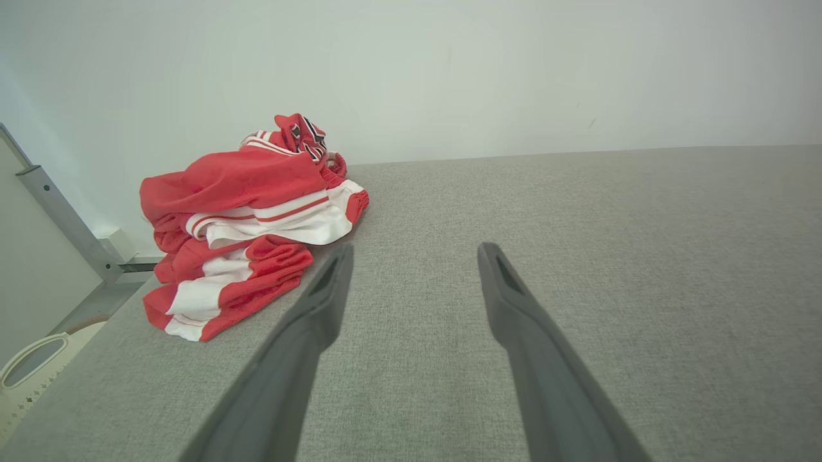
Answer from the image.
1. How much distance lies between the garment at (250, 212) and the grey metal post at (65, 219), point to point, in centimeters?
~80.1cm
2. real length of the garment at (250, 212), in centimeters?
~24.8cm
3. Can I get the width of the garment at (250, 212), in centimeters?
~14.1cm
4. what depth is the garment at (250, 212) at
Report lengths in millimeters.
~260mm
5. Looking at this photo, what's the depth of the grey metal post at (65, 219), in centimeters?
~68.6cm
